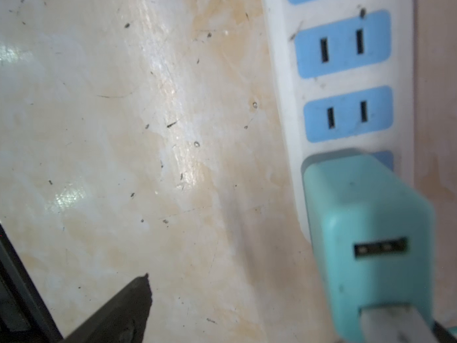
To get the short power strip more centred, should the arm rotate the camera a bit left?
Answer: No
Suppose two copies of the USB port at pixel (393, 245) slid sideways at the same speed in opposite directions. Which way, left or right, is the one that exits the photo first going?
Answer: Right
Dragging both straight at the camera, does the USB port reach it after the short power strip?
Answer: No
